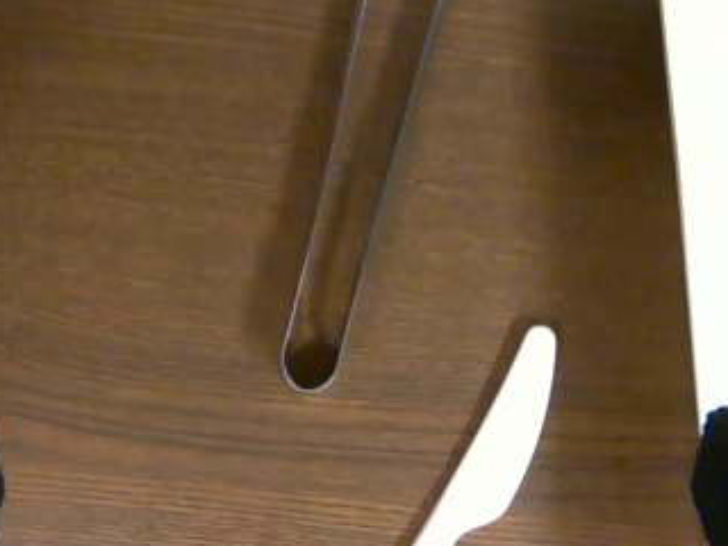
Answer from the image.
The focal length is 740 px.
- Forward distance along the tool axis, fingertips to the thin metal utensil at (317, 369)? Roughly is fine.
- 15 cm
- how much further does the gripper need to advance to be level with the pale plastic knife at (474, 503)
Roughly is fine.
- 12 cm
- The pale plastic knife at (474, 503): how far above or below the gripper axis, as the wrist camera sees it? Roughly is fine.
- Down: 15 cm
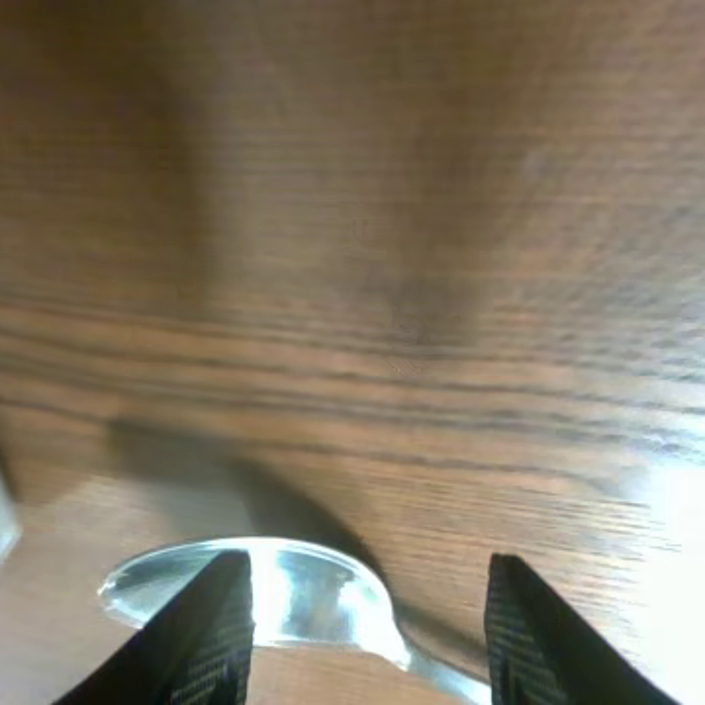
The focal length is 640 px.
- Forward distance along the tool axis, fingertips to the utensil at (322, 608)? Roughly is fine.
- 4 cm
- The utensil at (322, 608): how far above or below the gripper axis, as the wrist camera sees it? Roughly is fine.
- Down: 5 cm
